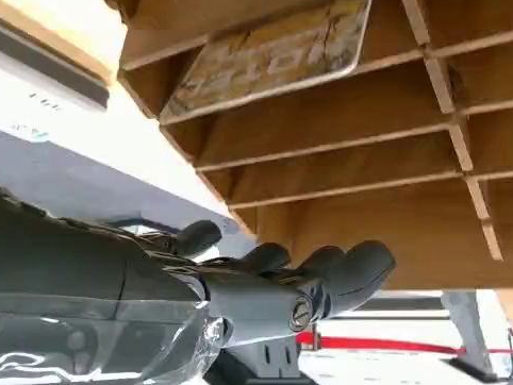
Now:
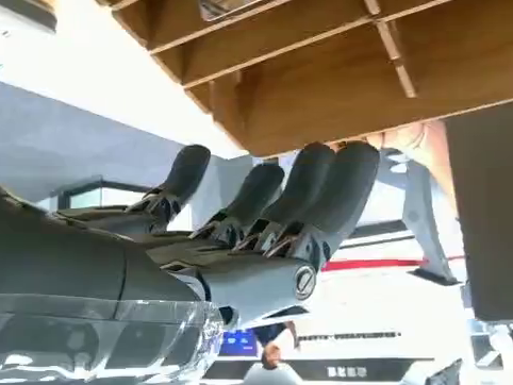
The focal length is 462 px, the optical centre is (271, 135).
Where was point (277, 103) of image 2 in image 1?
[331, 229]
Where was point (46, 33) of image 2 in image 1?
[97, 111]
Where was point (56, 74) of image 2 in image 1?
[103, 141]
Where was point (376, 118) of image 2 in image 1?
[448, 275]
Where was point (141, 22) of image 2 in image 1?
[191, 141]
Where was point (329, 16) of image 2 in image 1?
[408, 161]
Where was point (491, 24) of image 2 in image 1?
out of view
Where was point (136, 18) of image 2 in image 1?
[186, 133]
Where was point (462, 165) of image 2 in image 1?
out of view
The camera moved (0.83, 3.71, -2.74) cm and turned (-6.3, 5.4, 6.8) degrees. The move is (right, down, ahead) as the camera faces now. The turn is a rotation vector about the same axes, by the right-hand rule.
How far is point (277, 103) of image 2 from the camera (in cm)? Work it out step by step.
Same point in image 1: (331, 229)
Lens distortion: small
With the camera's turn undone = (331, 229) rotated by (6.3, -5.4, -6.8) degrees = (294, 172)
Parallax in y = 172 - 103 = 69 px
Pixels from centre = 172 - 135 = 37 px
Depth = (focal length * move down - pixels from centre * move ahead) / parallax = (462 * 3.71 - 37 * (-2.74)) / 69 = (1714.02 - (-101.38)) / 69 = 1815.4 / 69 = 26.3 cm
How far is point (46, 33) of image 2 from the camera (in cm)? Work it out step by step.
Same point in image 1: (97, 111)
Lens distortion: small
With the camera's turn undone = (97, 111) rotated by (6.3, -5.4, -6.8) degrees = (39, 82)
Parallax in y = 82 - 33 = 49 px
Pixels from centre = 82 - 135 = -53 px
Depth = (focal length * move down - pixels from centre * move ahead) / parallax = (462 * 3.71 - (-53) * (-2.74)) / 49 = (1714.02 - 145.22) / 49 = 1568.8 / 49 = 32.0 cm
